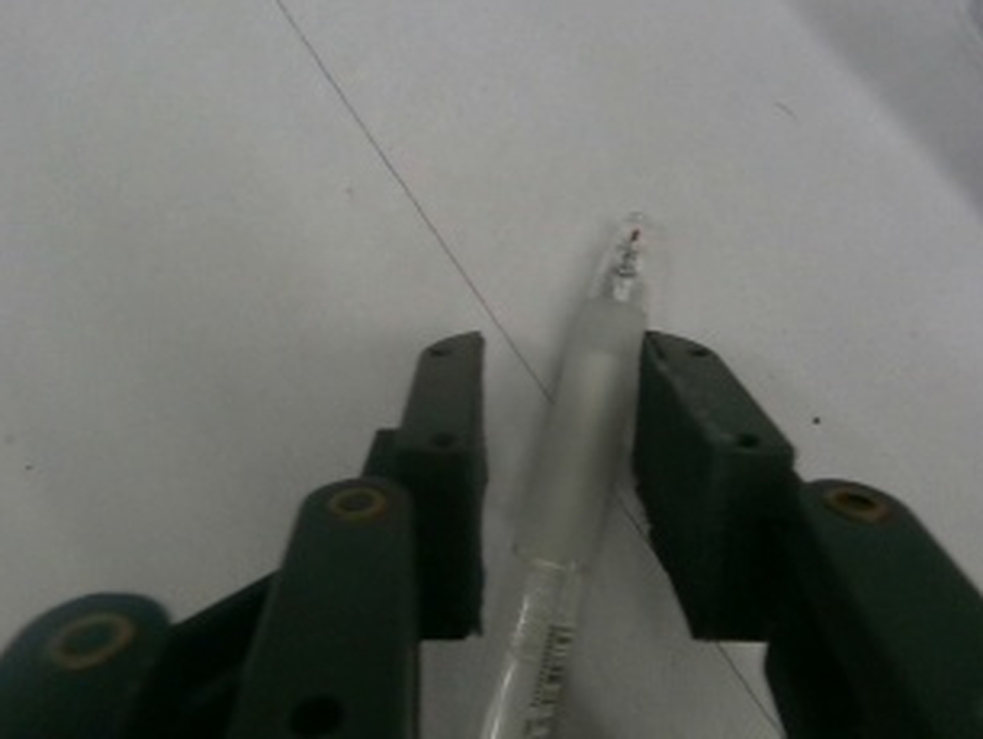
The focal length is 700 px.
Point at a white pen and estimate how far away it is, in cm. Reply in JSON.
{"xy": [583, 457], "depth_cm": 10.6}
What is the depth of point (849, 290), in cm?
11.4
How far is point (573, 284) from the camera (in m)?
0.115
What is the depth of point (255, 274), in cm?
11.6
